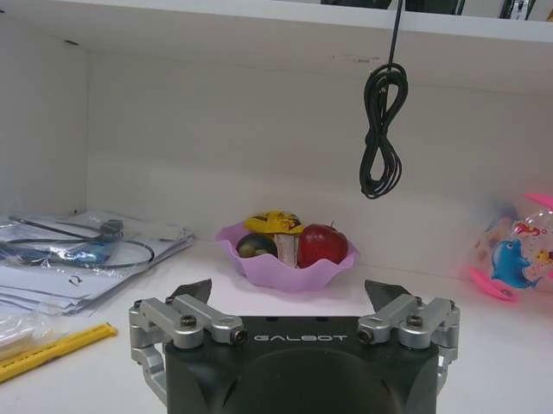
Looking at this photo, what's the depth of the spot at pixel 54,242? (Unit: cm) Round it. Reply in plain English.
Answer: The camera is 45 centimeters from the spot at pixel 54,242.
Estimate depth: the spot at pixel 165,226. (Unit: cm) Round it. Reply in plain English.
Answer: It's roughly 65 centimeters from the lens.
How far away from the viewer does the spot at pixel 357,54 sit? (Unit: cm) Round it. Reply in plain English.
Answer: The camera is 44 centimeters from the spot at pixel 357,54.
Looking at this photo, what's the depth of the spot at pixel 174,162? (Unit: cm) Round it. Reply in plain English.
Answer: It's roughly 64 centimeters from the lens.
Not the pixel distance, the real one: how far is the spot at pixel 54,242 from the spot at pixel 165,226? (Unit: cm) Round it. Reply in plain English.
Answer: The distance is about 21 centimeters.
